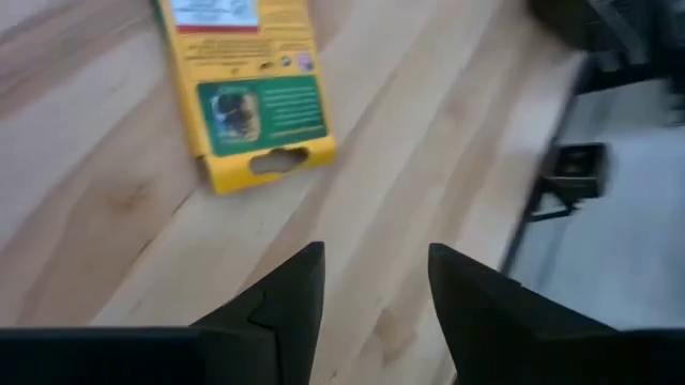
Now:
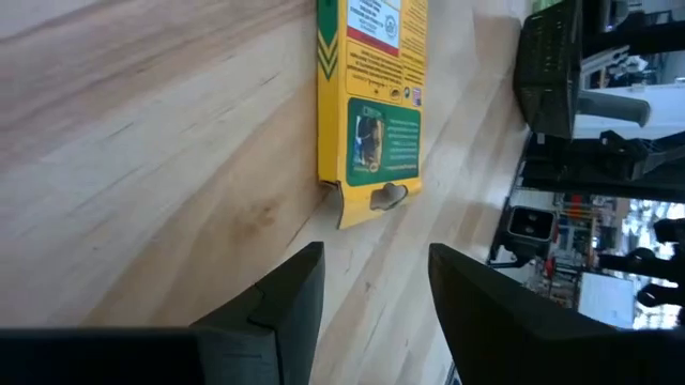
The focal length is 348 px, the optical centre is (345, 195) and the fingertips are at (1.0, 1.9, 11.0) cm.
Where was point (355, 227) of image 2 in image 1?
[247, 191]
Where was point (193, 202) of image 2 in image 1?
[59, 190]
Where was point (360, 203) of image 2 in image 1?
[236, 170]
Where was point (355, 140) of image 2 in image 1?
[215, 118]
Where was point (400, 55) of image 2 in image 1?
[264, 30]
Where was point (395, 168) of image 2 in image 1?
[286, 133]
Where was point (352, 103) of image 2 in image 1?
[202, 87]
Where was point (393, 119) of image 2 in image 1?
[269, 89]
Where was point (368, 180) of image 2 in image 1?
[246, 148]
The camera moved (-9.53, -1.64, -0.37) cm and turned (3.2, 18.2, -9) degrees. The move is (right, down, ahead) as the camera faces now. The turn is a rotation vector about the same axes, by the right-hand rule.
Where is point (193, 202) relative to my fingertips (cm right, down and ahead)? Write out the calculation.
Same point in image 1: (59, 190)
Lens distortion: small
Corrected for the turn = (59, 190) rotated by (-3.2, -18.2, 9) degrees = (-196, 136)
Shift in x = -196 − 193 = -389 px
Pixels from centre = -196 − 345 = -541 px
Depth = (focal length × move right − pixels from centre × move ahead) / shift = (348 × (-9.53) − (-541) × (-0.37)) / (-389) = (-3316.44 − 200.17) / (-389) = -3516.61 / (-389) = 9.0 cm
Right of the camera = (x − centre x) × depth / focal length = (193 − 345) × 9.0 / 348 = -3.9 cm
Down from the camera = (y − centre y) × depth / focal length = (202 − 195) × 9.0 / 348 = 0.2 cm
From the fingertips = (right, down, depth) − fingertips = (-3.9, 0.2, 9.0) − (1.0, 1.9, 11.0) = (-4.9, -1.7, -2.0) cm
Between the fingers? no
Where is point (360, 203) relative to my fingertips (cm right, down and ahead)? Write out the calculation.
Same point in image 1: (236, 170)
Lens distortion: small
Corrected for the turn = (236, 170) rotated by (-3.2, -18.2, 9) degrees = (102, 158)
Shift in x = 102 − 360 = -258 px
Pixels from centre = 102 − 345 = -243 px
Depth = (focal length × move right − pixels from centre × move ahead) / shift = (348 × (-9.53) − (-243) × (-0.37)) / (-258) = (-3316.44 − 89.91) / (-258) = -3406.35 / (-258) = 13.2 cm
Right of the camera = (x − centre x) × depth / focal length = (360 − 345) × 13.2 / 348 = 0.6 cm
Down from the camera = (y − centre y) × depth / focal length = (203 − 195) × 13.2 / 348 = 0.3 cm
From the fingertips = (right, down, depth) − fingertips = (0.6, 0.3, 13.2) − (1.0, 1.9, 11.0) = (-0.4, -1.6, 2.2) cm
Between the fingers? no
